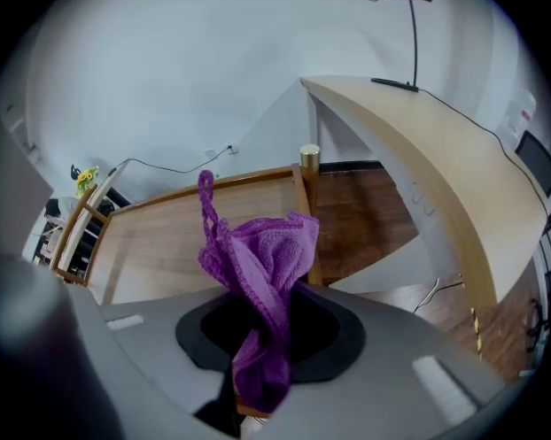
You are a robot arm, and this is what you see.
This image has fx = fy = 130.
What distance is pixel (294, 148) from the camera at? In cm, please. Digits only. 87.5
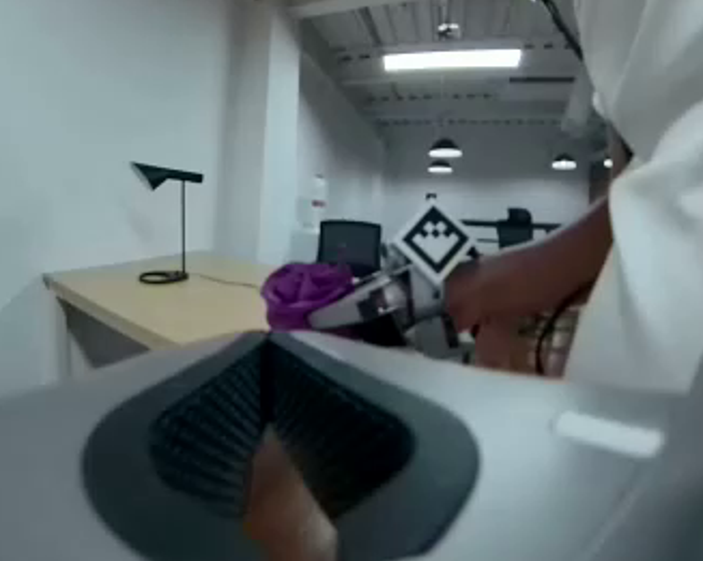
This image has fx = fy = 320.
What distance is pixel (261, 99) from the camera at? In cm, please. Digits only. 176.4
